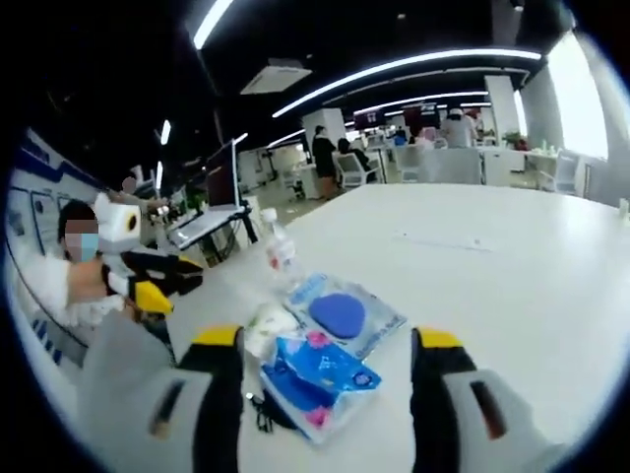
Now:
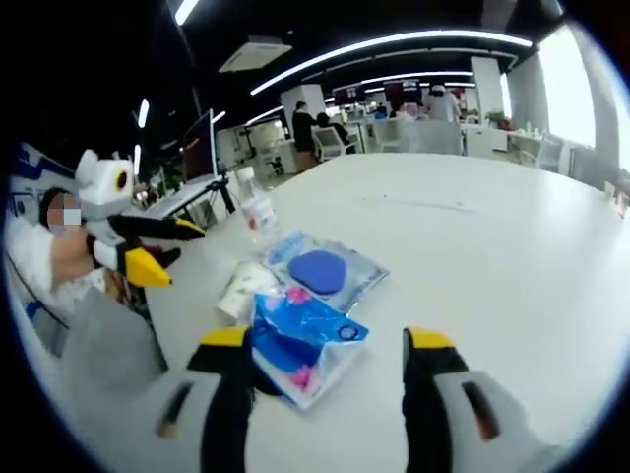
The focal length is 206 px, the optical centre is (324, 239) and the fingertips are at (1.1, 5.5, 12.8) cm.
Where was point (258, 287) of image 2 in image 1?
[280, 330]
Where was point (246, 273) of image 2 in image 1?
[269, 315]
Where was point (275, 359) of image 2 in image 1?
[292, 398]
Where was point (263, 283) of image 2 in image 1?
[285, 326]
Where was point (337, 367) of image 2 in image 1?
[351, 410]
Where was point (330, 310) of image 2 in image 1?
[347, 356]
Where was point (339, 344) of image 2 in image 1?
[353, 392]
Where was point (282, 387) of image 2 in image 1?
[297, 423]
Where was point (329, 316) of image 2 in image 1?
[345, 362]
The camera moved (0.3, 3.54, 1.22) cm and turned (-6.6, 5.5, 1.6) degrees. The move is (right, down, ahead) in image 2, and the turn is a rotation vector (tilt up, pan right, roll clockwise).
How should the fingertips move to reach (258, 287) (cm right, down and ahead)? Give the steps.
Same point in image 1: (280, 330)
Lens distortion: too large to triangulate
Depth by eye ~ 26.4 cm
Right of the camera ~ -8.9 cm
Down from the camera ~ 6.5 cm
Offset = (right, down, depth) - fingertips = (-8.9, 6.5, 26.4) - (1.1, 5.5, 12.8) = (-10.0, 1.0, 13.6) cm
If I closed now, would that point be between the fingertips? no
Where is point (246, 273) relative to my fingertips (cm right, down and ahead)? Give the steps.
Same point in image 1: (269, 315)
Lens distortion: too large to triangulate
Depth by eye ~ 26.9 cm
Right of the camera ~ -10.8 cm
Down from the camera ~ 4.7 cm
Offset = (right, down, depth) - fingertips = (-10.8, 4.7, 26.9) - (1.1, 5.5, 12.8) = (-11.9, -0.8, 14.1) cm
If I closed now, would that point be between the fingertips? no
